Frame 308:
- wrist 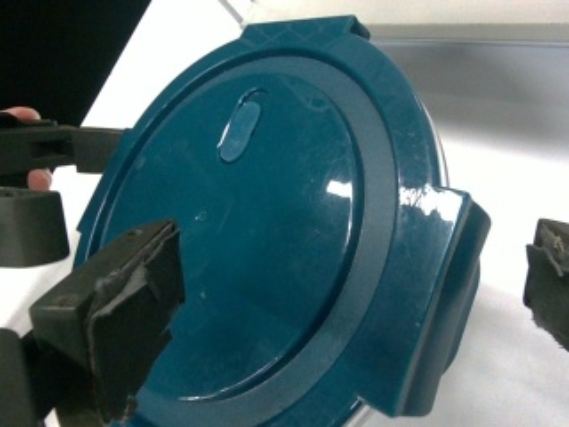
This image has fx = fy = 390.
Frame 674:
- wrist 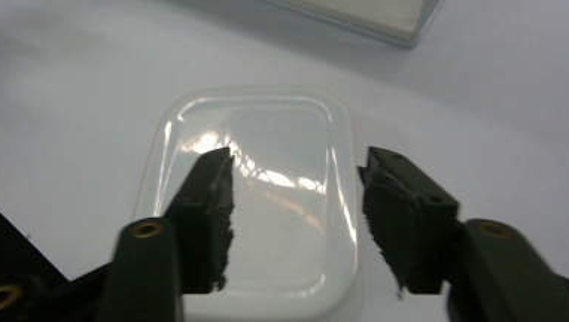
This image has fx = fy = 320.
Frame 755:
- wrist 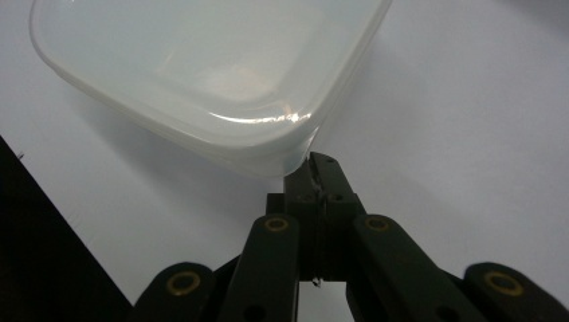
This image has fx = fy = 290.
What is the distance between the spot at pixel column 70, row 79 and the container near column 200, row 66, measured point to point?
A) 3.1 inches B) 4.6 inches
A
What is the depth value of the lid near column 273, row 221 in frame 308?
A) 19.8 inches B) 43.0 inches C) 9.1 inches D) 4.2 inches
D
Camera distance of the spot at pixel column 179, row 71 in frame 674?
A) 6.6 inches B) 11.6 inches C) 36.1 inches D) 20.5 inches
B
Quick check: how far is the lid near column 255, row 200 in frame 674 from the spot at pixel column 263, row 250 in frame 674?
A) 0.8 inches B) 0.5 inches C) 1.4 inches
C
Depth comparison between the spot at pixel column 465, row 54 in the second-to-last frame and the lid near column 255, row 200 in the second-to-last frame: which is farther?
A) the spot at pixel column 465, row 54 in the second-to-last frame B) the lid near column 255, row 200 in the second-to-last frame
A
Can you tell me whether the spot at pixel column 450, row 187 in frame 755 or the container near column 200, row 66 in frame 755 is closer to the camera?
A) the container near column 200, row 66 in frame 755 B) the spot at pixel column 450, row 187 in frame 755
B
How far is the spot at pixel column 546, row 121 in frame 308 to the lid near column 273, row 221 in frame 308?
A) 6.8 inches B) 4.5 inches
B
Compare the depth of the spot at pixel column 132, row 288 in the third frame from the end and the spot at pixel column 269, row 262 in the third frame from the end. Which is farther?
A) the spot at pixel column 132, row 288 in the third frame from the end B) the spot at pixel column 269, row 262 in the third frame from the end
B
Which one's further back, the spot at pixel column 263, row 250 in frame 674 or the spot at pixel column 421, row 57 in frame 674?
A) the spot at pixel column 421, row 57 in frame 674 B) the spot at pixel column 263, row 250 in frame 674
A
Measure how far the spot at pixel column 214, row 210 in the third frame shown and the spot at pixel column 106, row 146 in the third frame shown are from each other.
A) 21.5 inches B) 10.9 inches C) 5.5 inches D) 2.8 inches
D
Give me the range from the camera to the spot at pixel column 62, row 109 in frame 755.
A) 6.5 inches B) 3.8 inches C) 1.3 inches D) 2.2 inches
A
